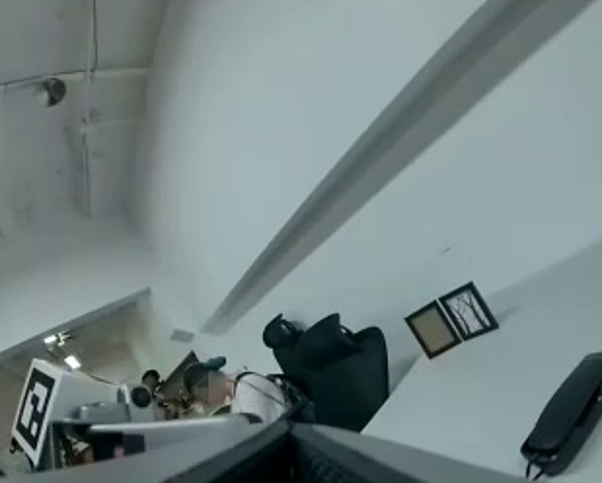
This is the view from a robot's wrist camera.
Question: Looking at this photo, what's the depth of the point at [164, 152]? Reply in plain English.
Answer: It's 190 centimeters away.

Question: Find which of the point at [217, 139] and the point at [112, 306] lies farther from the camera. Reply in plain English.
Answer: I'd go with the point at [112, 306].

Question: Depth of the point at [402, 411] from the viewer? Reply in plain English.
Answer: Close to 59 centimeters.

Question: Is the point at [415, 187] less than 50 centimeters out from the lens? Yes or no?
Answer: no

Question: Give the depth of the point at [180, 244] relative to the camera. Reply in plain English.
Answer: Somewhere near 215 centimeters.

Question: Camera-to-point at [129, 271] range? Reply in plain English.
Answer: The depth is 246 centimeters.

